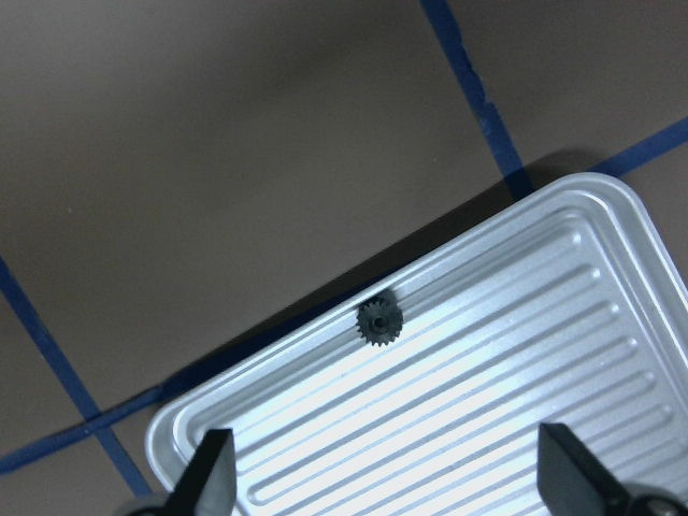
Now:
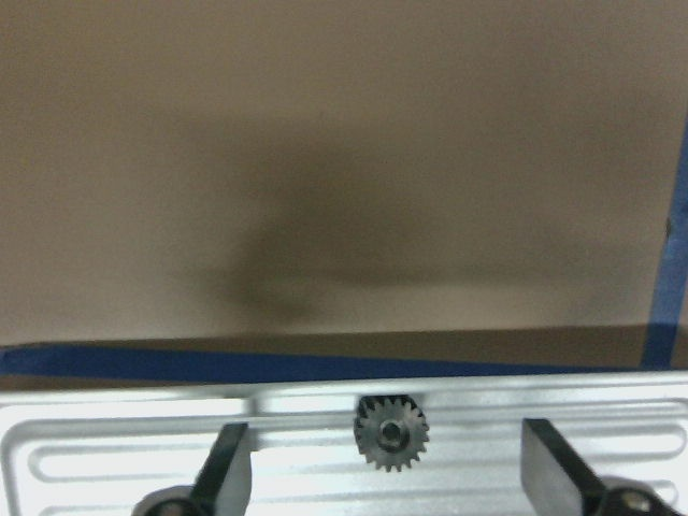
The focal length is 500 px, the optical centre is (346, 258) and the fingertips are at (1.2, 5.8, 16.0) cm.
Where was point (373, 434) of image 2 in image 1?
[367, 329]
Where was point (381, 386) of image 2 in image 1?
[365, 295]
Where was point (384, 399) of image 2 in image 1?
[366, 306]
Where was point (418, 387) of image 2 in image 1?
[385, 285]
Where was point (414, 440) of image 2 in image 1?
[392, 322]
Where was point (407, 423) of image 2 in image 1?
[384, 313]
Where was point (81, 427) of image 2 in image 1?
[220, 406]
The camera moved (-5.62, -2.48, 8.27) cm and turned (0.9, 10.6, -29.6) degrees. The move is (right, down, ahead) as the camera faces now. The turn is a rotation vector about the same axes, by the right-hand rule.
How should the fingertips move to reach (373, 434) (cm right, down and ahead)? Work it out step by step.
In image 1: (367, 329)
Lens distortion: small
Corrected for the turn = (367, 329) rotated by (-0.9, -10.6, 29.6) degrees = (237, 315)
Shift in x = 237 - 373 = -136 px
Pixels from centre = 237 - 346 = -109 px
Depth = (focal length * move right - pixels from centre * move ahead) / shift = (500 * (-5.62) - (-109) * 8.27) / (-136) = (-2810 - (-901.43)) / (-136) = -1908.57 / (-136) = 14.0 cm
Right of the camera = (x - centre x) * depth / focal length = (373 - 346) * 14.0 / 500 = 0.8 cm
Down from the camera = (y - centre y) * depth / focal length = (434 - 258) * 14.0 / 500 = 4.9 cm
From the fingertips = (right, down, depth) - fingertips = (0.8, 4.9, 14.0) - (1.2, 5.8, 16.0) = (-0.4, -0.9, -2.0) cm
Between the fingers? maybe
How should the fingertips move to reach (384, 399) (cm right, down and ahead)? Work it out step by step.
In image 1: (366, 306)
Lens distortion: small
Corrected for the turn = (366, 306) rotated by (-0.9, -10.6, 29.6) degrees = (248, 294)
Shift in x = 248 - 384 = -136 px
Pixels from centre = 248 - 346 = -98 px
Depth = (focal length * move right - pixels from centre * move ahead) / shift = (500 * (-5.62) - (-98) * 8.27) / (-136) = (-2810 - (-810.46)) / (-136) = -1999.54 / (-136) = 14.7 cm
Right of the camera = (x - centre x) * depth / focal length = (384 - 346) * 14.7 / 500 = 1.1 cm
Down from the camera = (y - centre y) * depth / focal length = (399 - 258) * 14.7 / 500 = 4.1 cm
From the fingertips = (right, down, depth) - fingertips = (1.1, 4.1, 14.7) - (1.2, 5.8, 16.0) = (-0.1, -1.7, -1.3) cm
Between the fingers? maybe
